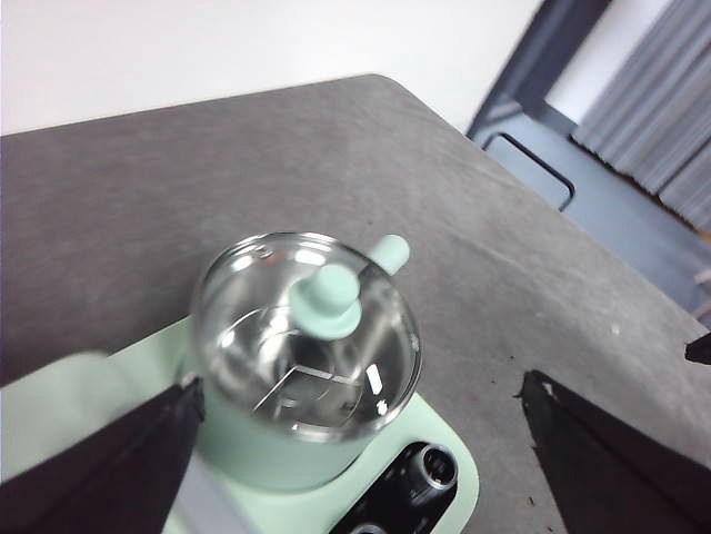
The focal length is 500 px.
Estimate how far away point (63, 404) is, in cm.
30.2
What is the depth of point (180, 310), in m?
0.467
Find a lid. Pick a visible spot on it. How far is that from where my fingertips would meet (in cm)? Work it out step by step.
Where the fingertips would meet: at (367, 388), depth ≈ 12.3 cm
Lid: at (341, 336), depth ≈ 33.4 cm
Ahead = object depth - fingertip depth = 33.4 - 12.3 = 21.1 cm
Right of the fingertips ≈ -1.6 cm
Down from the fingertips ≈ 1.6 cm
Straight-line distance = √(ahead² + right² + down²) = √(21.1² + (-1.6)² + 1.6²) = 21.2 cm
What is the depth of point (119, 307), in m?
0.447
